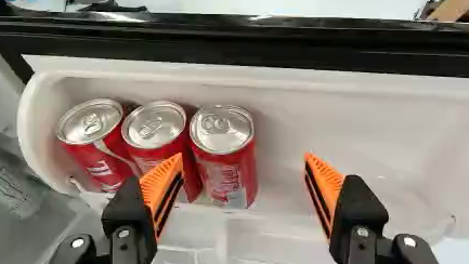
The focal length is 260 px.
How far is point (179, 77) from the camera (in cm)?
21.0
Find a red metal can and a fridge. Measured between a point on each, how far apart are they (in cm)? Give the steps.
Red metal can: pixel (222, 129), depth ~ 20.8 cm
Fridge: pixel (417, 107), depth ~ 20.4 cm
Difference across the image ~ 15.5 cm
Depth difference = 20.8 - 20.4 = 0.4 cm
Straight-line distance = sqrt(difference across the image**2 + depth difference**2) = sqrt(15.5**2 + 0.4**2) = 15.5 cm
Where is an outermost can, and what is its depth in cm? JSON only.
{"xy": [90, 134], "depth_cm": 21.0}
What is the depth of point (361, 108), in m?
0.213
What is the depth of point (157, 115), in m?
0.222
